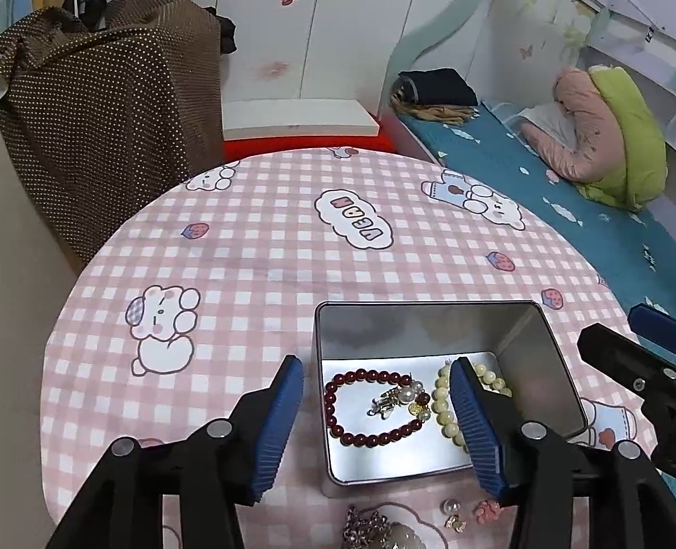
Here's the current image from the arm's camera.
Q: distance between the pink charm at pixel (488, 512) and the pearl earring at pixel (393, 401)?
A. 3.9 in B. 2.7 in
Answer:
A
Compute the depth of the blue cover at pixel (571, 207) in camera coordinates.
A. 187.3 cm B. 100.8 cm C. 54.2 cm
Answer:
B
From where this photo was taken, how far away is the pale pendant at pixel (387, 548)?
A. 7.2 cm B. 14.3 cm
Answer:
B
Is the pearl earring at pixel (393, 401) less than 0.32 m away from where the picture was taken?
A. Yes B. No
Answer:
A
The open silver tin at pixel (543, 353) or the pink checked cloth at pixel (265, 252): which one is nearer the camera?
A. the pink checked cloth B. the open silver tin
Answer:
B
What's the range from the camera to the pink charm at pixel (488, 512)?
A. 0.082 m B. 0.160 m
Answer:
B
